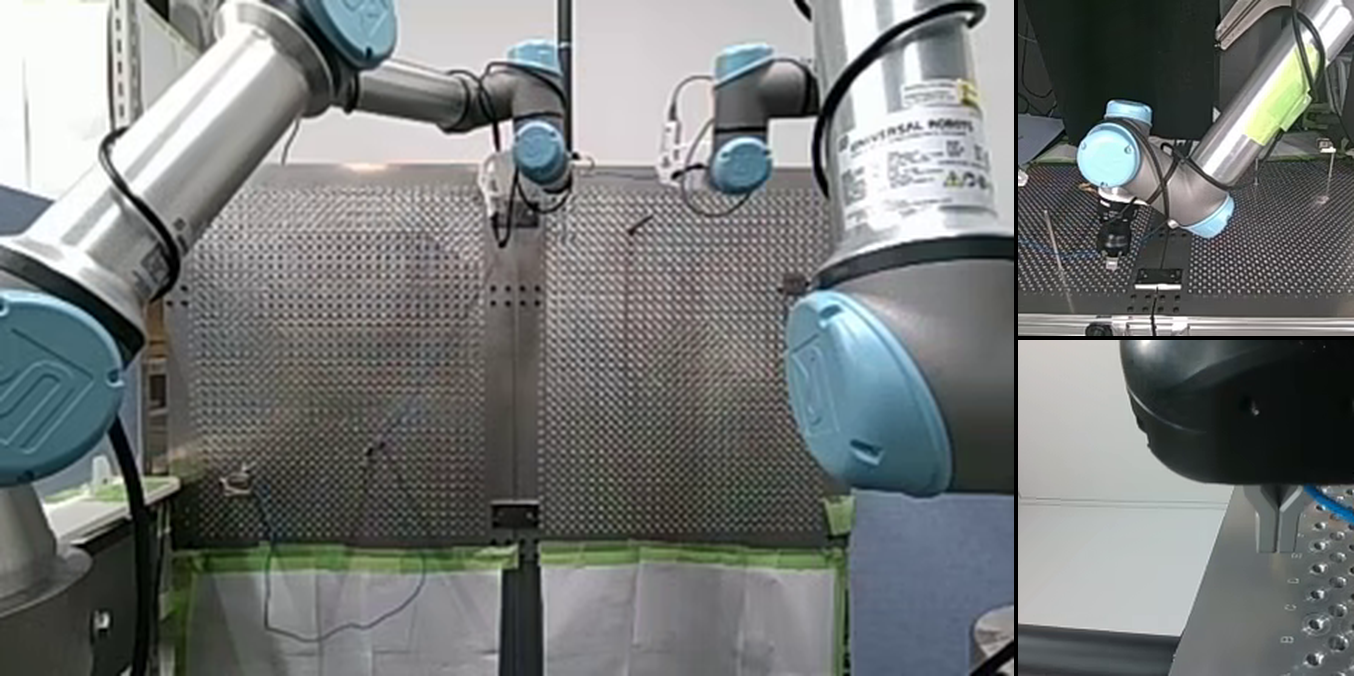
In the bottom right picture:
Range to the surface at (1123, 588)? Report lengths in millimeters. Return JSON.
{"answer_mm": 1264}
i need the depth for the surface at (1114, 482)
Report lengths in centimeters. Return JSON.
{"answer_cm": 155.1}
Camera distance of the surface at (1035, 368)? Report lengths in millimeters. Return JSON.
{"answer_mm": 1384}
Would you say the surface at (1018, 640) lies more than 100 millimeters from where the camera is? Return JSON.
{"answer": true}
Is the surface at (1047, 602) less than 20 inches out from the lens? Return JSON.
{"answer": false}
